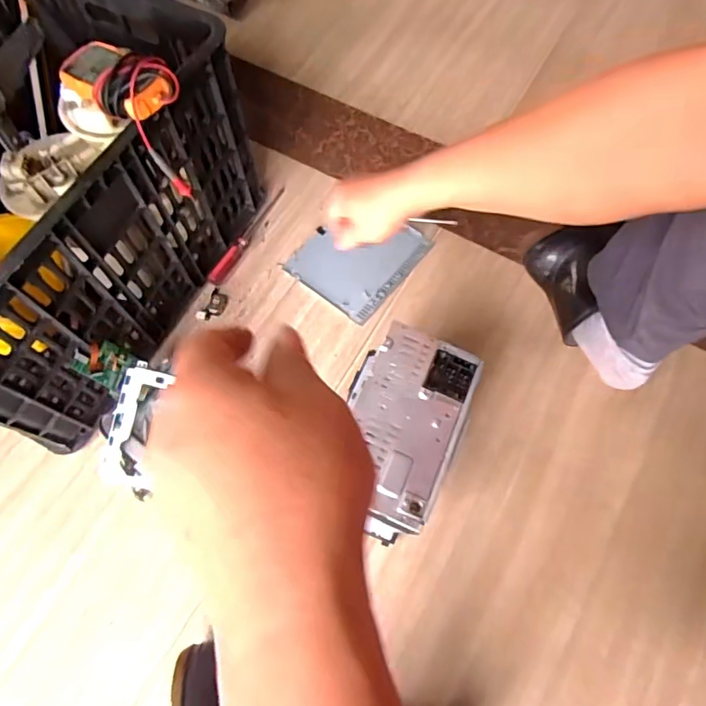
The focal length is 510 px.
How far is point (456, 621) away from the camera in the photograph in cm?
59.8

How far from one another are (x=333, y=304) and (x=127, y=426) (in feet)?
1.040

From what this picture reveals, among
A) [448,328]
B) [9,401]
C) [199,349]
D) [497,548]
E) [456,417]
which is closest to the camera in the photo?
[199,349]

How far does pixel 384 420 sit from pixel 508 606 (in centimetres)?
31.3

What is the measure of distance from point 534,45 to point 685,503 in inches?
35.30

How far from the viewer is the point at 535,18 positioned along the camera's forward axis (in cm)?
103.8

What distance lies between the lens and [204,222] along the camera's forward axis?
721mm

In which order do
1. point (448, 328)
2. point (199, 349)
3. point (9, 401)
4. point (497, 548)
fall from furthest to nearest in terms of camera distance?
point (448, 328)
point (497, 548)
point (9, 401)
point (199, 349)

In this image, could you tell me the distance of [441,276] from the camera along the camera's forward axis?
75.8 cm

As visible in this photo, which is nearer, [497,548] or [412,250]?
[497,548]

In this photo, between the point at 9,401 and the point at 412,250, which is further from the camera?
the point at 412,250

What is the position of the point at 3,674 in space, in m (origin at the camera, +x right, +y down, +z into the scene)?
(-0.429, 0.395, 0.634)

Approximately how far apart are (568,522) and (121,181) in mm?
645

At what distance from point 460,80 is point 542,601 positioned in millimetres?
877

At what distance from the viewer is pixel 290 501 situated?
145mm

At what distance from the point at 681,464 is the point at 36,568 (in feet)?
2.789

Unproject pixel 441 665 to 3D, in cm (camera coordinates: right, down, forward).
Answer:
(10.0, 35.2, 57.6)

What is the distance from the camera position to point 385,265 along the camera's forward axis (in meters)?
0.769

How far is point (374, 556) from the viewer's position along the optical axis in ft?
2.007

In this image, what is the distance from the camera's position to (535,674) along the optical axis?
57.7cm

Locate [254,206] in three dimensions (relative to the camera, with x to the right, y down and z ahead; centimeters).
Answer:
(-15.4, -23.0, 80.1)

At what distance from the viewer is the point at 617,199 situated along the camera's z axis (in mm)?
344

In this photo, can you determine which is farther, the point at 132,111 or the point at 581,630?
the point at 581,630
